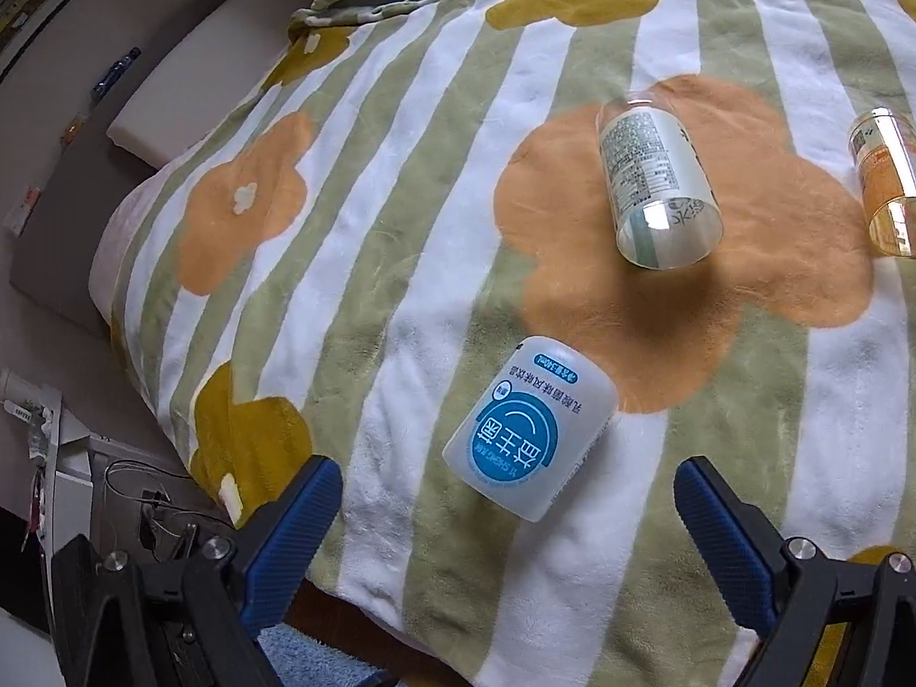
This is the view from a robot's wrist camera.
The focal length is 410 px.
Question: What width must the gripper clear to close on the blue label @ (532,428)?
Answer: 4 cm

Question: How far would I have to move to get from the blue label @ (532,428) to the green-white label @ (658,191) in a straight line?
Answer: 13 cm

